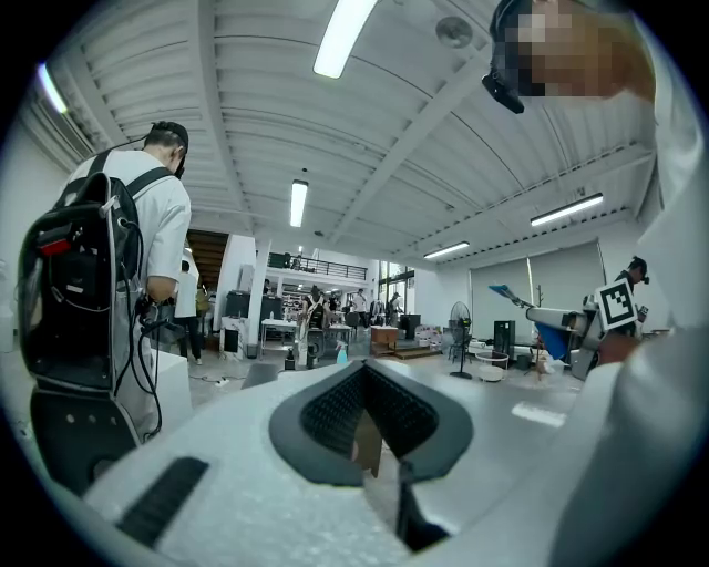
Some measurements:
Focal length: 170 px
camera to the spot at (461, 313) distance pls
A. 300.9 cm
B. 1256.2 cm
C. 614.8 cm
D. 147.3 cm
A
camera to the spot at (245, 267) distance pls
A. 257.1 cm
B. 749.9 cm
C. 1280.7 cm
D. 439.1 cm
D
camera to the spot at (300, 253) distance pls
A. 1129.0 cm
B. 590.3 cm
B
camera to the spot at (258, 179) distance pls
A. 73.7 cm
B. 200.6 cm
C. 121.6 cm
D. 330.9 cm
B
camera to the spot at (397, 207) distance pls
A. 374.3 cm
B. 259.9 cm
B
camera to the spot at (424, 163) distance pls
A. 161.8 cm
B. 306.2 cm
A
